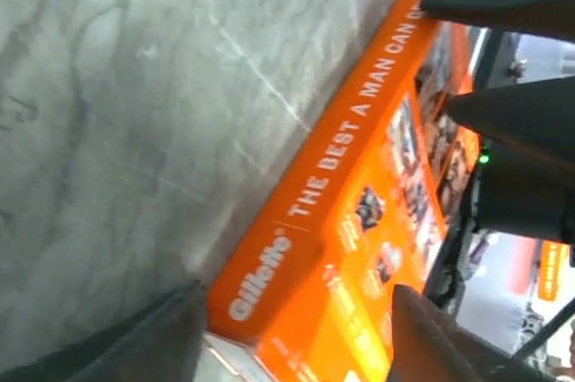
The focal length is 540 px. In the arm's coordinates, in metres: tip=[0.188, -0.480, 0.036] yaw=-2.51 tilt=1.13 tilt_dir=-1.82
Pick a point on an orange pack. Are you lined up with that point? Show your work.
Orange pack: at (351, 226)
Spot straight below the gripper: (277, 290)
Gap right in the image ≈ 0.034 m
Gap up in the image ≈ 0.012 m
Image right, in the arm's axes = (cos(yaw), sin(yaw)) = (cos(-2.51), sin(-2.51)) = (-0.807, -0.590)
Image up, in the arm's axes = (-sin(yaw), cos(yaw)) = (0.590, -0.807)
Move = gap right × image right + gap up × image up = 0.034 × (-0.807, -0.590) + 0.012 × (0.590, -0.807) = (-0.020, -0.030) m
New position = tip + move = (0.188, -0.480) + (-0.020, -0.030) = (0.168, -0.510) m
Length of the move = √((-0.020)² + (-0.030)²) = 0.036 m
Lined up (within 0.02 m)? 0.036 ≥ 0.02, so no
